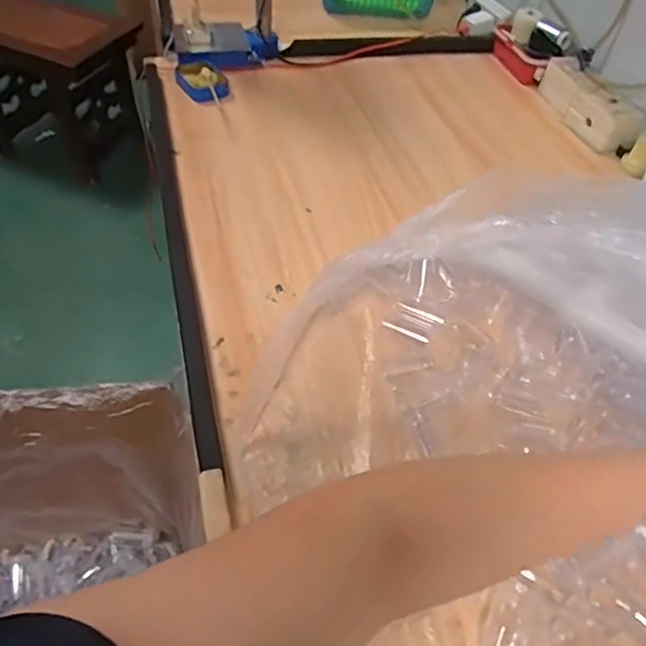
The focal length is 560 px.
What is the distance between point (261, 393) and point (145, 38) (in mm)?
1397

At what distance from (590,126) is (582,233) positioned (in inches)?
20.44

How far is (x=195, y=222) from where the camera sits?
725 mm

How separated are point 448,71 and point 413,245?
1.939 feet

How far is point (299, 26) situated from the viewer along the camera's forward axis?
1137 millimetres

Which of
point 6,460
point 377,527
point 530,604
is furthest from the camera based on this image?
point 6,460

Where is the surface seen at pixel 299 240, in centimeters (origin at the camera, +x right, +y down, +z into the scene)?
(-3.1, -10.9, 74.3)

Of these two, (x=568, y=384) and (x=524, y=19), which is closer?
(x=568, y=384)

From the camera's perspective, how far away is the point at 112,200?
173.7cm

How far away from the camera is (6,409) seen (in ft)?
1.979

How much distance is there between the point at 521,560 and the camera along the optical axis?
32.6cm

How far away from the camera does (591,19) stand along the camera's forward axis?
99.8 centimetres

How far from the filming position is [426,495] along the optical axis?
0.298 m

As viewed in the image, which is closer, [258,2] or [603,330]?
[603,330]

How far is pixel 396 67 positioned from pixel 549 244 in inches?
24.07

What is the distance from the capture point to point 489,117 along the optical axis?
3.175 feet

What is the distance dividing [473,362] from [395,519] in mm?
350

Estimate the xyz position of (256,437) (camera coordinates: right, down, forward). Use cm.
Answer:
(-6.4, 11.1, 54.3)

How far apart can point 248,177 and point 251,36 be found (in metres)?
0.376

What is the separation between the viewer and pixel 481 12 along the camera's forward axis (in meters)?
1.187

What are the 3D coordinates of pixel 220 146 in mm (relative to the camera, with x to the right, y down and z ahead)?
(-156, -269, 850)

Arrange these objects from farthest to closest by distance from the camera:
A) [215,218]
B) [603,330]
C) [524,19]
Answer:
[524,19]
[215,218]
[603,330]

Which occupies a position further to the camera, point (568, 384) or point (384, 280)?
point (384, 280)
